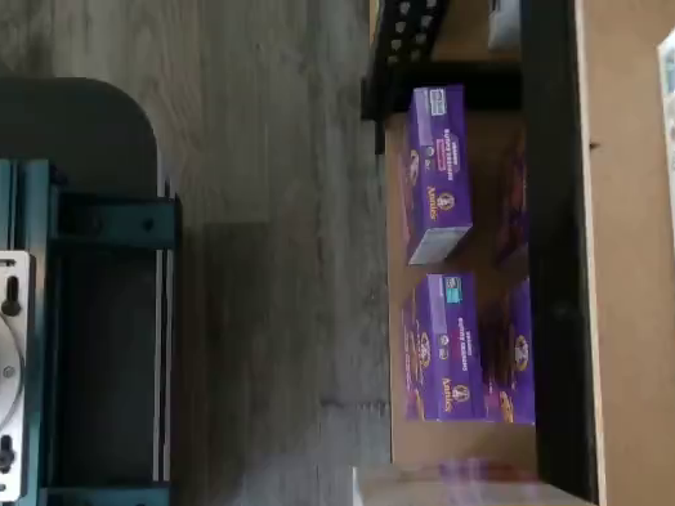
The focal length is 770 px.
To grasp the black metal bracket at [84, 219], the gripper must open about 43 mm.
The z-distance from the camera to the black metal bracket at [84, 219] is 663 mm.
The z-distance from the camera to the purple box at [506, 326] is 829 mm.
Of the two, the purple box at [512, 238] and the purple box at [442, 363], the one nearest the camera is the purple box at [442, 363].
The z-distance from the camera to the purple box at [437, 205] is 752 mm.
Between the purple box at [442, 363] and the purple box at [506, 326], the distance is 130 mm.
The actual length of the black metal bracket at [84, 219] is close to 96 mm.
